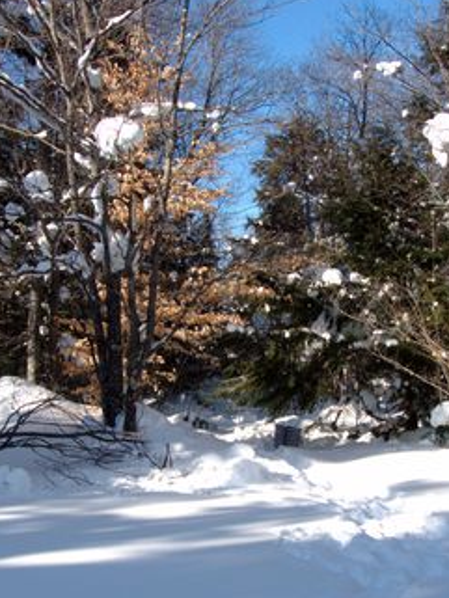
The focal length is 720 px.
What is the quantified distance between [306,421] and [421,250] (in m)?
5.34

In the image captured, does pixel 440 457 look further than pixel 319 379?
No

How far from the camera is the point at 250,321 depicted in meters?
15.3

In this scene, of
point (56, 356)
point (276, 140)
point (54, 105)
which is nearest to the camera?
point (54, 105)

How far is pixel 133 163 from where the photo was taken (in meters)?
12.0

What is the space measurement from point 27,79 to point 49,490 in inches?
355

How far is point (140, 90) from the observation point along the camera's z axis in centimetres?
1208

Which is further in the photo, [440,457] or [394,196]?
[394,196]

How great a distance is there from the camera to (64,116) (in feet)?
38.2

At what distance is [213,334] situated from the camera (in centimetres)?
1435

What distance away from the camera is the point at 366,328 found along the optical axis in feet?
46.1

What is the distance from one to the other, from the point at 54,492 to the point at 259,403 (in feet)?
28.1

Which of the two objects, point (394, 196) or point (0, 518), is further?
point (394, 196)

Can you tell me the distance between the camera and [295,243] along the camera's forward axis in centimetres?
1636

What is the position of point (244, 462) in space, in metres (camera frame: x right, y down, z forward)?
(0.25, 1.99, 8.59)

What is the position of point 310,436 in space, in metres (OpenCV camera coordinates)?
(1.97, 3.18, 16.29)

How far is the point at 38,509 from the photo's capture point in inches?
234

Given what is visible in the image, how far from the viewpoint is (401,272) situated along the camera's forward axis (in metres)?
13.6

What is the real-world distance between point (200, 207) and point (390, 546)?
28.7 ft

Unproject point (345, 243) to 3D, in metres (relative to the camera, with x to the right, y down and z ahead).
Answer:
(2.42, -1.10, 14.41)

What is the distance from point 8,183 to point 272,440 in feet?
23.7

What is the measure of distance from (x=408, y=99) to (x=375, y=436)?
7.55 metres

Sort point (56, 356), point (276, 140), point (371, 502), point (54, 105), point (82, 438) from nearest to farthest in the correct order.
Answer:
1. point (371, 502)
2. point (82, 438)
3. point (54, 105)
4. point (56, 356)
5. point (276, 140)
